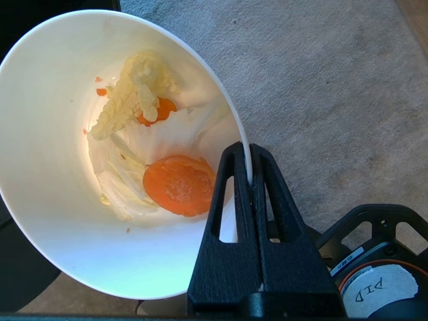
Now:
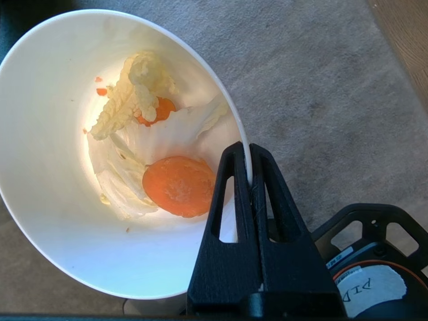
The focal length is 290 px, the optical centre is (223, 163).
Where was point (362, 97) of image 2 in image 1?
[422, 152]
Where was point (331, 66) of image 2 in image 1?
[393, 122]
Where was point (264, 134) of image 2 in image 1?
[322, 185]
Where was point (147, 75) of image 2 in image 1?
moved
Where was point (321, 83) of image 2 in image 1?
[382, 138]
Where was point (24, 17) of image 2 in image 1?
hidden
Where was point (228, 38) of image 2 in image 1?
[290, 95]
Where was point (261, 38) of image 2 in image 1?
[323, 95]
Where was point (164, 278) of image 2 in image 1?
moved
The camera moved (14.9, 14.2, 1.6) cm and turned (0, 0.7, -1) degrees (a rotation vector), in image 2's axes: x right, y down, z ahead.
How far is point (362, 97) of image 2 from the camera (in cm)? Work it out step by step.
In image 1: (422, 152)
Lens distortion: small
Without the rotation = (422, 152) rotated by (0, -0.7, 1) degrees = (417, 156)
Shift in y = 156 - 97 = 59 px
Pixels from centre = 156 - 163 = -7 px
Depth = (focal length * move down - pixels from centre * move ahead) / shift = (290 * 14.2 - (-7) * 1.6) / 59 = (4118 - (-11.2)) / 59 = 4129.2 / 59 = 70.0 cm
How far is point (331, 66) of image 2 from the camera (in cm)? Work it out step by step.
In image 1: (393, 122)
Lens distortion: small
Without the rotation = (393, 122) rotated by (0, -0.7, 1) degrees = (389, 125)
Shift in y = 125 - 66 = 59 px
Pixels from centre = 125 - 163 = -38 px
Depth = (focal length * move down - pixels from centre * move ahead) / shift = (290 * 14.2 - (-38) * 1.6) / 59 = (4118 - (-60.8)) / 59 = 4178.8 / 59 = 70.8 cm
